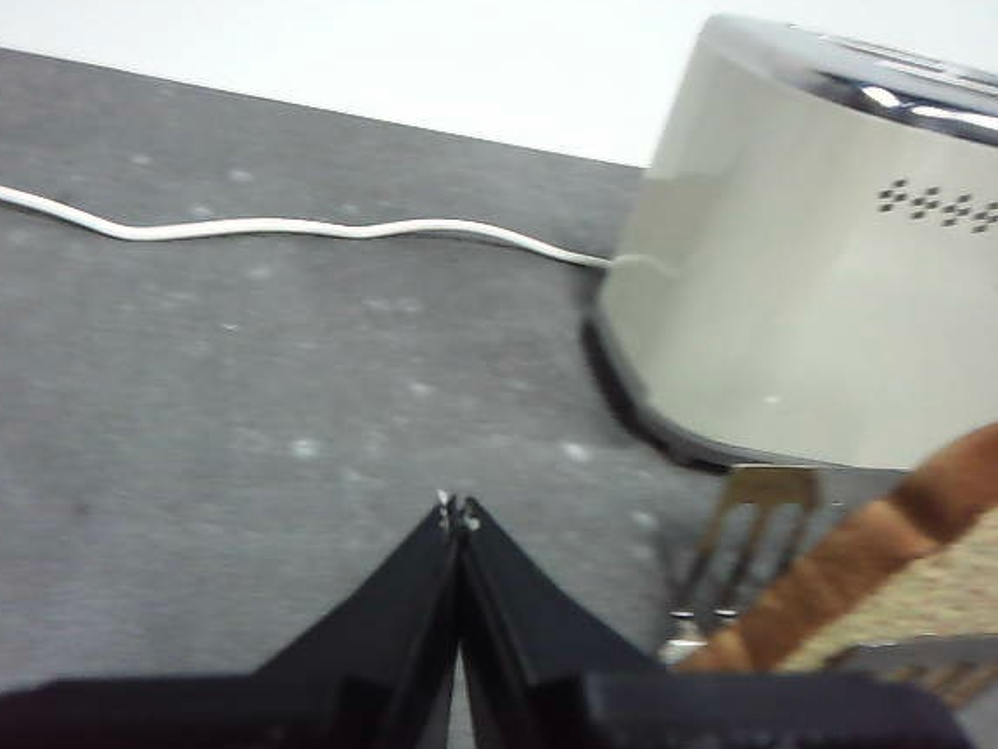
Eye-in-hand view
Where would you grab the toaster at pixel x=796, y=308, its right or left side, to pull it out toward the nearest side edge of the image?
(A) left
(B) right
Answer: B
If the toaster at pixel x=796, y=308 were pushed sideways toward the image's nearest edge, would it go right or left?
(A) left
(B) right
Answer: B
If y counts upward from the bottom of the image, does max(y of the toaster at pixel x=796, y=308, y of the bread at pixel x=907, y=556) equal the y of the toaster at pixel x=796, y=308?
(A) yes
(B) no
Answer: A
